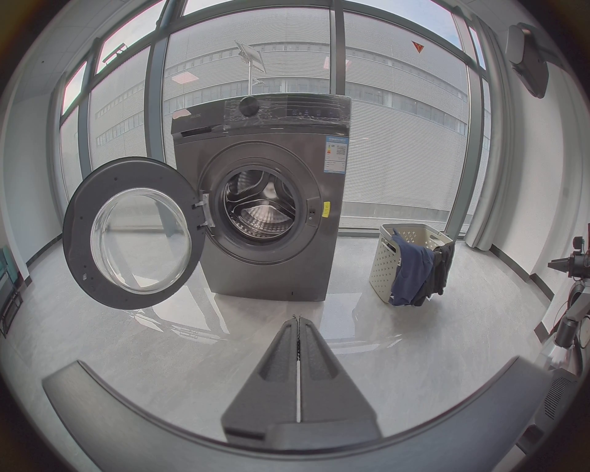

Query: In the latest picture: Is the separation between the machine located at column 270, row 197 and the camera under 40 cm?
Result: no
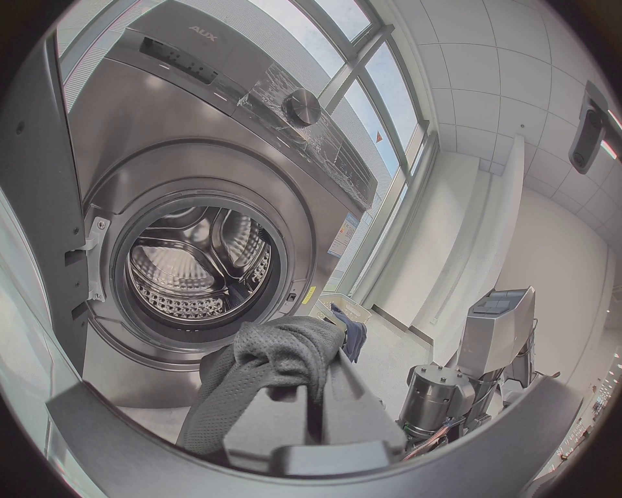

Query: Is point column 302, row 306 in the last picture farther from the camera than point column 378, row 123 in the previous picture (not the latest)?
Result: no
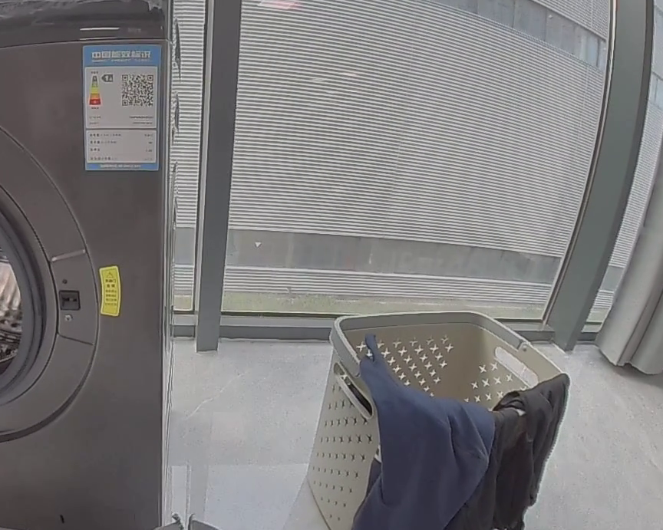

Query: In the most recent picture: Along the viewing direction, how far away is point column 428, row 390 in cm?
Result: approx. 86.4 cm
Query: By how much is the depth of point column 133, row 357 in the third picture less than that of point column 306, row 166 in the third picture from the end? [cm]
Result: 8.2 cm
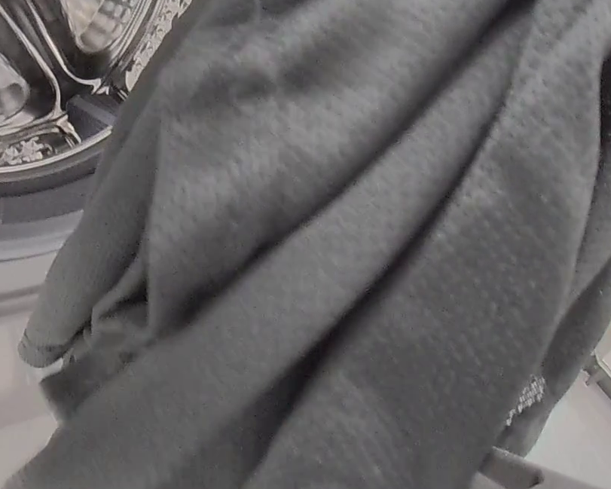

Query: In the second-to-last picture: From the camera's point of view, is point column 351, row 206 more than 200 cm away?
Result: no
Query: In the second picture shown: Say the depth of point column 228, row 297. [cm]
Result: approx. 56.7 cm
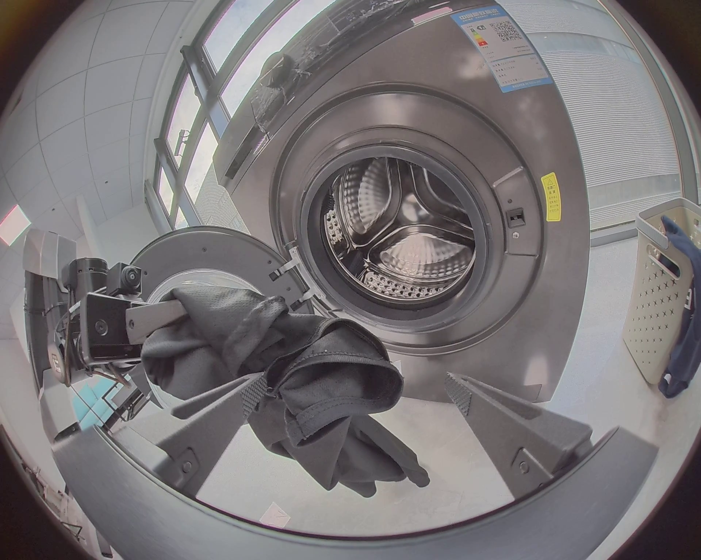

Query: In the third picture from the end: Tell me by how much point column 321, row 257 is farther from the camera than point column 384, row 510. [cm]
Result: approx. 87.1 cm
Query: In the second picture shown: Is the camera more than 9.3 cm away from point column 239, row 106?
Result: yes
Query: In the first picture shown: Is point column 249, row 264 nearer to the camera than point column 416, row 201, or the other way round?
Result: point column 249, row 264
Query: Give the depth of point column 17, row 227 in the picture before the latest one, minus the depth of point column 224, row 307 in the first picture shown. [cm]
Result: -50.8 cm
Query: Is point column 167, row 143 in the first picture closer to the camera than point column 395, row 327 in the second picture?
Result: yes
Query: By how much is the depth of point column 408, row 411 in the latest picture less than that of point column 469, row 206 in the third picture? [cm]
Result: 98.1 cm
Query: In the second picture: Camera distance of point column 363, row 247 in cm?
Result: approx. 209.4 cm
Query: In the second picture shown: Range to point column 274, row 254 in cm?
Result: approx. 33.8 cm
